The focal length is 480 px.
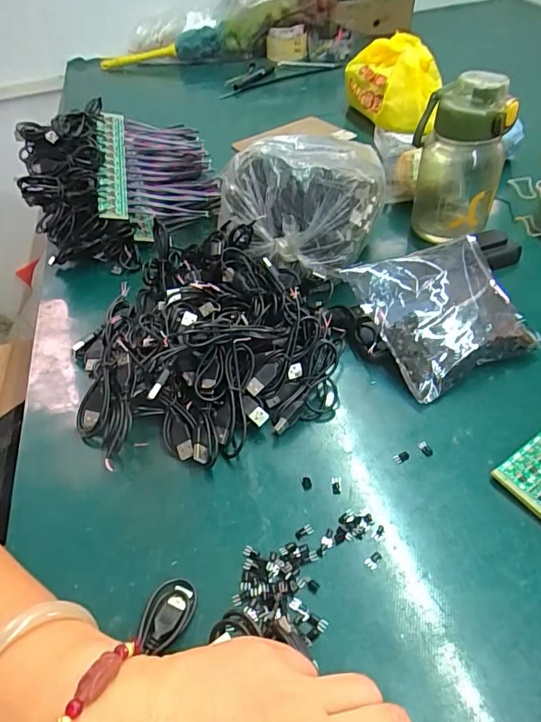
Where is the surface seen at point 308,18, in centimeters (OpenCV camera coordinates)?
(7.7, -69.2, 97.4)

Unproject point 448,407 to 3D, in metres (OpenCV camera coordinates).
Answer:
(0.152, 0.039, 0.411)

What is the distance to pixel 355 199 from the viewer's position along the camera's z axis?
1.524 ft

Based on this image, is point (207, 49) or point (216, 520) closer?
point (216, 520)

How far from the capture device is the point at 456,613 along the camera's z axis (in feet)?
0.983

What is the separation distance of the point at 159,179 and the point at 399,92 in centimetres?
38.7

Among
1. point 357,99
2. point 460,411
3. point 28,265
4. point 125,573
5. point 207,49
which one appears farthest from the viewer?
point 28,265

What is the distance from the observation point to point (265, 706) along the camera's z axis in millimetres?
181

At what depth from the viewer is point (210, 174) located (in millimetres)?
638

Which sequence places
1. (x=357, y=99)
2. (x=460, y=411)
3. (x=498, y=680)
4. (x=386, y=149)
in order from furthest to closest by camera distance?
1. (x=357, y=99)
2. (x=386, y=149)
3. (x=460, y=411)
4. (x=498, y=680)

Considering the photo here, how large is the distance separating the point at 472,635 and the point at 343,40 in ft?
3.529

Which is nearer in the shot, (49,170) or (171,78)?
(49,170)

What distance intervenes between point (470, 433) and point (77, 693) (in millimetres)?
325

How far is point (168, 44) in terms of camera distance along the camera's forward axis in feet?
3.488

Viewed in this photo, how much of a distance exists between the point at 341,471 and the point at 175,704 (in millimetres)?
216

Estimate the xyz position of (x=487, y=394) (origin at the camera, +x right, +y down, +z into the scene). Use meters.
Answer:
(0.192, 0.029, 0.425)

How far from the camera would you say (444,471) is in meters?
0.367

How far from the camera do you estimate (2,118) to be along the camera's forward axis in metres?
1.109

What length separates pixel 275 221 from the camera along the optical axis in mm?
465

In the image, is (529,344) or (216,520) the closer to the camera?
(216,520)

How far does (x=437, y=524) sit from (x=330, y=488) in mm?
78

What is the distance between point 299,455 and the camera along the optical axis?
386 millimetres

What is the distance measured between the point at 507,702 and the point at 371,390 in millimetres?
235
